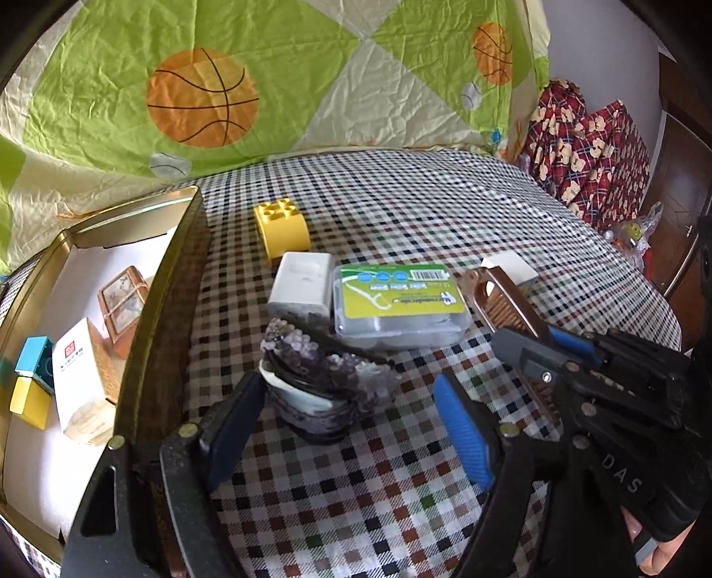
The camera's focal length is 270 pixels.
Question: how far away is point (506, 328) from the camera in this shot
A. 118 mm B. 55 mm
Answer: A

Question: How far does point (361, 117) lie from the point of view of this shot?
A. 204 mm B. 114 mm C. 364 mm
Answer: C

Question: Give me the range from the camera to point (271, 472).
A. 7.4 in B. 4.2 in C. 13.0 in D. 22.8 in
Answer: B

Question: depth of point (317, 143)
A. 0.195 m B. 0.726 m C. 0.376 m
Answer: C

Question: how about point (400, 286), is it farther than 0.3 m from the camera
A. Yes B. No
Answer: B

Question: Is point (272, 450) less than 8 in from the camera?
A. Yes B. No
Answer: A

